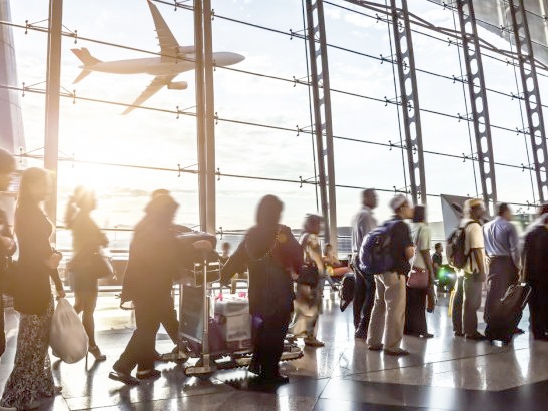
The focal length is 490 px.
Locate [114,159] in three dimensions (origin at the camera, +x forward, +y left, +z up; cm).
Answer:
(708, 236, 68)

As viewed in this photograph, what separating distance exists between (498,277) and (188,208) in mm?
4648

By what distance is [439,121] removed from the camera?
37.2ft

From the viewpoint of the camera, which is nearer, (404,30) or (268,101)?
(268,101)

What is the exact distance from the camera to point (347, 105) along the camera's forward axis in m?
9.88

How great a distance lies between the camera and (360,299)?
471cm

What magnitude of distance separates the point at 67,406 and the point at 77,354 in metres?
0.25

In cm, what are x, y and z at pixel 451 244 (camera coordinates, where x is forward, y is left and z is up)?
(468, -167, -36)

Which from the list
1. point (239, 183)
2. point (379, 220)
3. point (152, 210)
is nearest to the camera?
point (152, 210)

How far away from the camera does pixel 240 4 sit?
8660 mm

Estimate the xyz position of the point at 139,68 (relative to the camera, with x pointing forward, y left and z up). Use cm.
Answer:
(891, 249, 254)

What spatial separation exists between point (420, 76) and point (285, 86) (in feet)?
11.9

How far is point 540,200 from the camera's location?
13041 mm

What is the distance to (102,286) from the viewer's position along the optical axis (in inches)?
299

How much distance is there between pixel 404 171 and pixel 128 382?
8830 mm

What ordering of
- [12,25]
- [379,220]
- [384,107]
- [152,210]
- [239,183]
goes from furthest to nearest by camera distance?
[384,107] → [239,183] → [12,25] → [379,220] → [152,210]

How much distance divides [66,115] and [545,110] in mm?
12424

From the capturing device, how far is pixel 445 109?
11477mm

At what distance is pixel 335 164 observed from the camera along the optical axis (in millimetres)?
9407

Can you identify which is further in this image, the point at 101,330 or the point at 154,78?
the point at 154,78

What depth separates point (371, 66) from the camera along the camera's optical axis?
10552mm

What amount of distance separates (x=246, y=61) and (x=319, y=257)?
531 cm

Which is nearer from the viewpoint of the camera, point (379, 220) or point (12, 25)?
point (379, 220)
